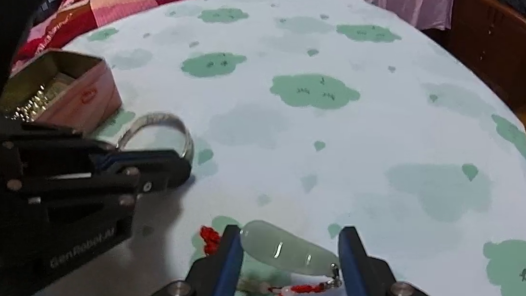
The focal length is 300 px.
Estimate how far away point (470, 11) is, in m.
1.092
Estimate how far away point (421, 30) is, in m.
1.216
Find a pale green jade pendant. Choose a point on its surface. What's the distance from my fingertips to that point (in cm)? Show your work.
Where the fingertips would meet: at (289, 240), depth ≈ 12.9 cm
Pale green jade pendant: at (273, 246), depth ≈ 11.5 cm
Forward = object depth - fingertip depth = 11.5 - 12.9 = -1.4 cm
Right of the fingertips ≈ -0.7 cm
Down from the fingertips ≈ -0.1 cm
Straight-line distance = √(forward² + right² + down²) = √((-1.4)² + (-0.7)² + (-0.1)²) = 1.6 cm
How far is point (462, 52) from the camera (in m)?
1.245
